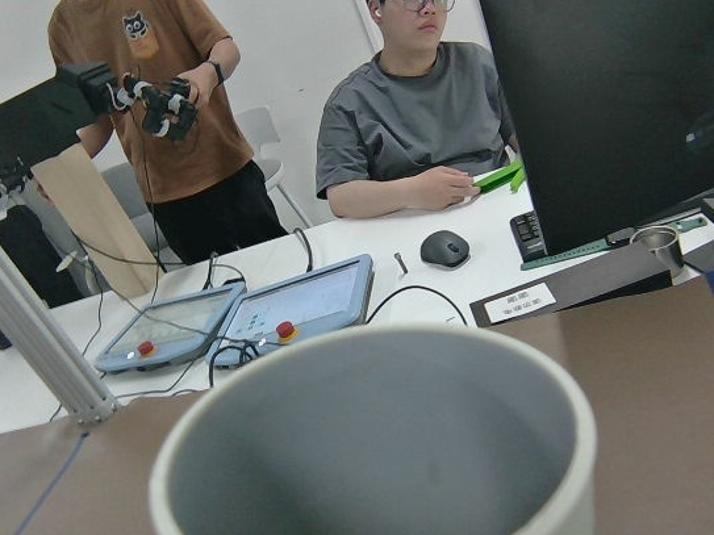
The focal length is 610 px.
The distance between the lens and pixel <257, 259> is 4.7 ft.
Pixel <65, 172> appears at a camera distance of 4.7 ft.
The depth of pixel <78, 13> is 5.8 ft.
